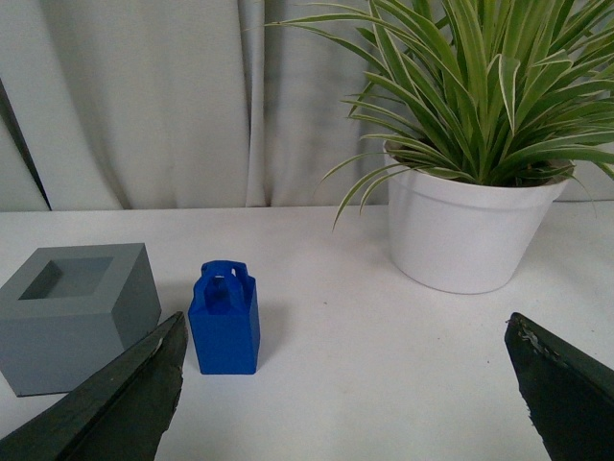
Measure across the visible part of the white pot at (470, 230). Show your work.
Real size: about 14.7 cm
Edges: (388, 229), (533, 236)
Size in pixels = sqrt((533 - 388)^2 + (236 - 229)^2) = 145 px
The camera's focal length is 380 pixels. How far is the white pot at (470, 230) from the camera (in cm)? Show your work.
Distance from the camera = focal length * real size / size in pixels = 380 * 14.7 / 145 = 38.5 cm
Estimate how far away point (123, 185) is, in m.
0.575
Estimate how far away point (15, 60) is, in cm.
44.4
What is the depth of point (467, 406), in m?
0.294
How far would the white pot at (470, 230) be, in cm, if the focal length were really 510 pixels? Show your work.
Distance from the camera = focal length * real size / size in pixels = 510 * 14.7 / 145 = 51.7 cm
